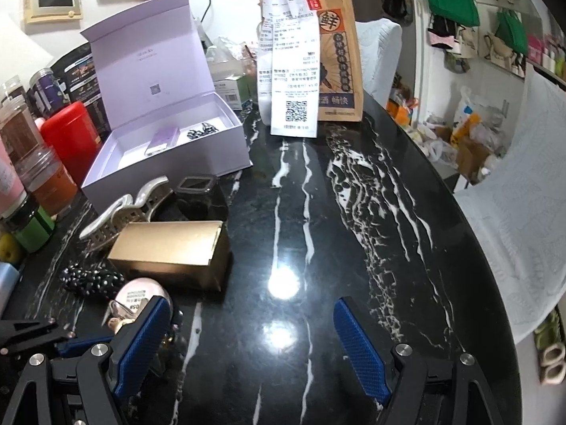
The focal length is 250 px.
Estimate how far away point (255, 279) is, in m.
0.195
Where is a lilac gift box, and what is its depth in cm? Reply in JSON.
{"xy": [153, 76], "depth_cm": 38.1}
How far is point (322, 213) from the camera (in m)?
0.232
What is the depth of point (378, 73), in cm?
46.2
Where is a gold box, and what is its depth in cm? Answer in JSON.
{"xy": [189, 254], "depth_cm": 17.4}
